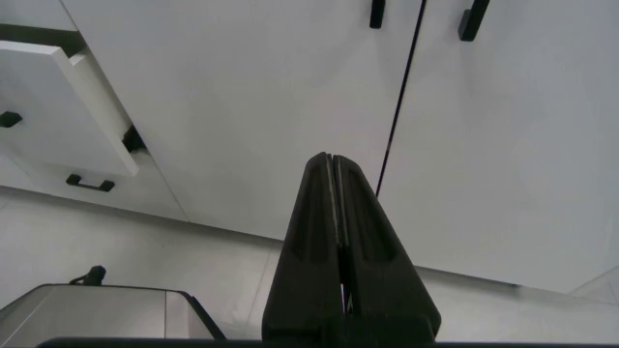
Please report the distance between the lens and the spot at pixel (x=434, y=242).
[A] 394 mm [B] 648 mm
B
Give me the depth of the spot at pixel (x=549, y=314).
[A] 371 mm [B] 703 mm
B
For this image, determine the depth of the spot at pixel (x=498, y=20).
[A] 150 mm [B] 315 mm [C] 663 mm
B
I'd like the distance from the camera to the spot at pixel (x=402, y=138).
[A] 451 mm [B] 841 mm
A
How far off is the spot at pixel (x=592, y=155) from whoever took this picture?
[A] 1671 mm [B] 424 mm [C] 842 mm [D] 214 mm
B
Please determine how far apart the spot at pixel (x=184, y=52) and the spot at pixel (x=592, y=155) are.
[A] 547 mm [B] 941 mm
A
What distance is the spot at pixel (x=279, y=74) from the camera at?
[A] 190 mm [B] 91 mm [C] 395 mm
C
